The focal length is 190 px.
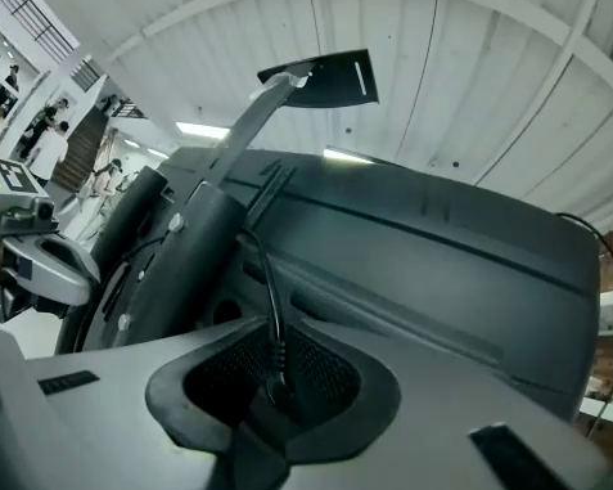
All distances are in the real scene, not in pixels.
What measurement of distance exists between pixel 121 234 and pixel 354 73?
485mm

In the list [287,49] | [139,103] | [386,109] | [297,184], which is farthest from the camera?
[139,103]

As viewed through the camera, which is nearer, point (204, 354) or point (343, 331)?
point (204, 354)

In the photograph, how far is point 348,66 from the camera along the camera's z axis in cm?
26.7

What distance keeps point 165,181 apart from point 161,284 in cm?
21.3

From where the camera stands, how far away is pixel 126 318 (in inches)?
4.69

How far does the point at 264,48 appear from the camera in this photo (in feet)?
3.65

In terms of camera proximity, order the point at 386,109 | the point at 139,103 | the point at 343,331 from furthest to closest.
the point at 139,103, the point at 386,109, the point at 343,331

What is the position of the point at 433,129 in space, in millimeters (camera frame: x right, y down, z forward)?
(1117, -930, 1383)

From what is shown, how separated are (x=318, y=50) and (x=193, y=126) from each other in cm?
211.5

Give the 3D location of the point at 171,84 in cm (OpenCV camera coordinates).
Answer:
(-177.1, -215.1, 172.3)

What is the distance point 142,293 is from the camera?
0.431ft

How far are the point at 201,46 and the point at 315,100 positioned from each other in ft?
6.70

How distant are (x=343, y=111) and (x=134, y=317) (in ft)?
6.55

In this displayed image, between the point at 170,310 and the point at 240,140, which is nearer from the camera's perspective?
the point at 170,310

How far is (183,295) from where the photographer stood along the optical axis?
14.0cm

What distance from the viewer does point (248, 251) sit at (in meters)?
0.17

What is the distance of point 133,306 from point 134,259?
13.8cm

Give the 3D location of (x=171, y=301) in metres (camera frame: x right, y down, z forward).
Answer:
(-0.105, 0.048, 0.134)

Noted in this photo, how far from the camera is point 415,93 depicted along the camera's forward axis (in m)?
1.14

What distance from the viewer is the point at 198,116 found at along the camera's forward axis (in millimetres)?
2282

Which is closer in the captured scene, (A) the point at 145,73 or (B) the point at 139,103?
(A) the point at 145,73

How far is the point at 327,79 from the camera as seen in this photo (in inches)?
11.90
